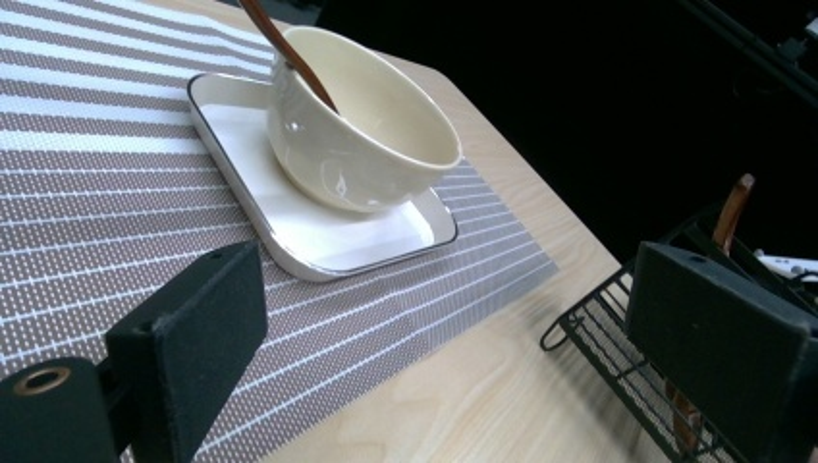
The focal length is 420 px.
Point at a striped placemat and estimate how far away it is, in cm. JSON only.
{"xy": [120, 207], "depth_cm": 17.7}
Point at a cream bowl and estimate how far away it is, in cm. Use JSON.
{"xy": [365, 155], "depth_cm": 20.2}
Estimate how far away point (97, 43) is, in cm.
23.6
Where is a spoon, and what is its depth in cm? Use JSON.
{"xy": [263, 22], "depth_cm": 17.3}
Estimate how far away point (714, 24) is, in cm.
102.0
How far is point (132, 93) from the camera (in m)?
0.225
